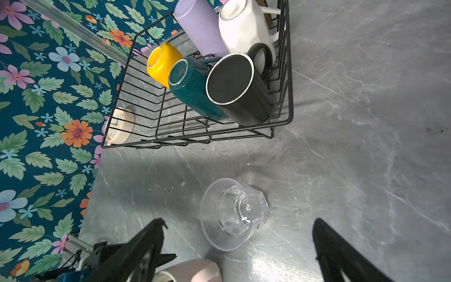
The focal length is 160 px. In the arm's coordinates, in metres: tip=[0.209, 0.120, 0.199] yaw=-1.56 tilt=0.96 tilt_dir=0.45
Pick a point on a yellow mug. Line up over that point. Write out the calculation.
Yellow mug: pixel (165, 56)
Where the gripper would land: (297, 210)
Error right in the image ≈ -0.210 m
Error up in the image ≈ 0.289 m
Image right, in the arm's axes = (cos(yaw), sin(yaw)) = (cos(-1.56), sin(-1.56)) = (0.011, -1.000)
Image up, in the arm's axes = (-sin(yaw), cos(yaw)) = (1.000, 0.011)
Move = error right × image right + error up × image up = -0.210 × (0.011, -1.000) + 0.289 × (1.000, 0.011) = (0.287, 0.213) m
Goal = tip + move = (0.209, 0.120) + (0.287, 0.213) = (0.496, 0.333) m
Length of the move = √(0.287² + 0.213²) = 0.357 m
Lined up already (within 0.02 m)? 0.357 ≥ 0.02, so no
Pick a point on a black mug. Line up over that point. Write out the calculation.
Black mug: pixel (237, 89)
Where the gripper would land: (297, 210)
Error right in the image ≈ -0.034 m
Error up in the image ≈ 0.146 m
Image right, in the arm's axes = (cos(yaw), sin(yaw)) = (cos(-1.56), sin(-1.56)) = (0.011, -1.000)
Image up, in the arm's axes = (-sin(yaw), cos(yaw)) = (1.000, 0.011)
Move = error right × image right + error up × image up = -0.034 × (0.011, -1.000) + 0.146 × (1.000, 0.011) = (0.146, 0.036) m
Goal = tip + move = (0.209, 0.120) + (0.146, 0.036) = (0.355, 0.156) m
Length of the move = √(0.146² + 0.036²) = 0.150 m
Lined up already (within 0.02 m)? 0.150 ≥ 0.02, so no
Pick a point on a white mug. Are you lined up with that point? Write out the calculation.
White mug: pixel (243, 26)
Where the gripper would land: (297, 210)
Error right in the image ≈ -0.018 m
Error up in the image ≈ 0.240 m
Image right, in the arm's axes = (cos(yaw), sin(yaw)) = (cos(-1.56), sin(-1.56)) = (0.011, -1.000)
Image up, in the arm's axes = (-sin(yaw), cos(yaw)) = (1.000, 0.011)
Move = error right × image right + error up × image up = -0.018 × (0.011, -1.000) + 0.240 × (1.000, 0.011) = (0.240, 0.021) m
Goal = tip + move = (0.209, 0.120) + (0.240, 0.021) = (0.449, 0.141) m
Length of the move = √(0.240² + 0.021²) = 0.241 m
Lined up (within 0.02 m)? 0.241 ≥ 0.02, so no
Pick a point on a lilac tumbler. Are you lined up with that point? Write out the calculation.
Lilac tumbler: pixel (195, 15)
Where the gripper would land: (297, 210)
Error right in the image ≈ -0.102 m
Error up in the image ≈ 0.299 m
Image right, in the arm's axes = (cos(yaw), sin(yaw)) = (cos(-1.56), sin(-1.56)) = (0.011, -1.000)
Image up, in the arm's axes = (-sin(yaw), cos(yaw)) = (1.000, 0.011)
Move = error right × image right + error up × image up = -0.102 × (0.011, -1.000) + 0.299 × (1.000, 0.011) = (0.298, 0.105) m
Goal = tip + move = (0.209, 0.120) + (0.298, 0.105) = (0.507, 0.225) m
Length of the move = √(0.298² + 0.105²) = 0.316 m
Lined up (within 0.02 m)? 0.316 ≥ 0.02, so no
